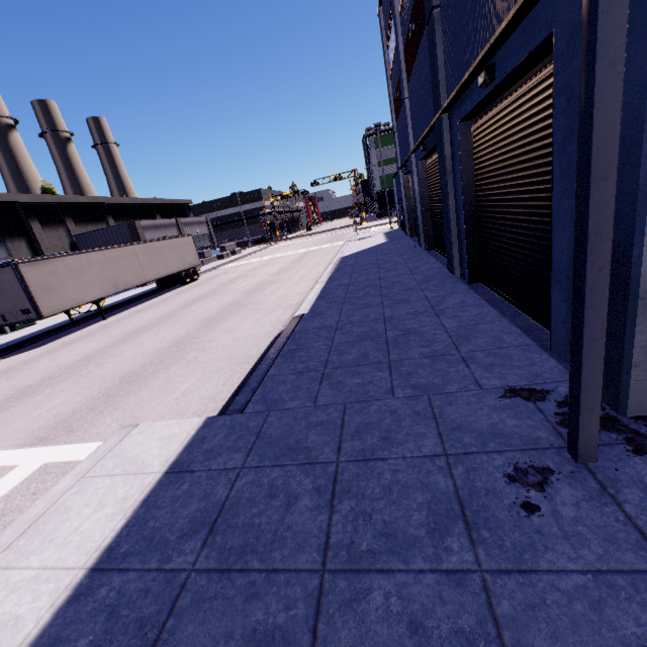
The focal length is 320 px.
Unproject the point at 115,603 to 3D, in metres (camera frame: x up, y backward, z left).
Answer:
(-2.45, -2.84, 1.82)

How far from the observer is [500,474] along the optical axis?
10.7 feet

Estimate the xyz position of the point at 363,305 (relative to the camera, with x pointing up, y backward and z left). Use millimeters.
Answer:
(539, -9859, -1217)

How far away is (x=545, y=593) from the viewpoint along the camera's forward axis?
2.27m

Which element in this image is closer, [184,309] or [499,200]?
[499,200]

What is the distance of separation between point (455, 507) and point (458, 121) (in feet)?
30.8

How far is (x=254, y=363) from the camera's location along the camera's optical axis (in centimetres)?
805

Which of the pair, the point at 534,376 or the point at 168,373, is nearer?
the point at 534,376

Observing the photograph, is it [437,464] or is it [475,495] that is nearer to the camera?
[475,495]

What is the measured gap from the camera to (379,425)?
438 centimetres

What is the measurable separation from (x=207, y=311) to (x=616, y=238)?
14.5 metres

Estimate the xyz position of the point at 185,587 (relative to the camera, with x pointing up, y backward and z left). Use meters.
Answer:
(-2.32, -2.84, 1.21)

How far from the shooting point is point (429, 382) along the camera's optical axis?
16.8 feet

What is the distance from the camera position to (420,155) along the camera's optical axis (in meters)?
15.4

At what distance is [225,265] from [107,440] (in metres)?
35.1

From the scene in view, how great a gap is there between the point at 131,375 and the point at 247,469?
6.64m

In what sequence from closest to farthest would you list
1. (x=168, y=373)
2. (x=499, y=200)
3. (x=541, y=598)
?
(x=541, y=598)
(x=499, y=200)
(x=168, y=373)

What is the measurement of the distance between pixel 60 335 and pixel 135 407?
14484mm

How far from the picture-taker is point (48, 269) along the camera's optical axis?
16.0 meters

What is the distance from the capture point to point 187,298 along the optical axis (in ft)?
66.2

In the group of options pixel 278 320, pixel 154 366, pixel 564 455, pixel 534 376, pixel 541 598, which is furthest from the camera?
pixel 278 320

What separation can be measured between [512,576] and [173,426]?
5.00 m

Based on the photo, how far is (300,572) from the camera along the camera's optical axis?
2756 mm
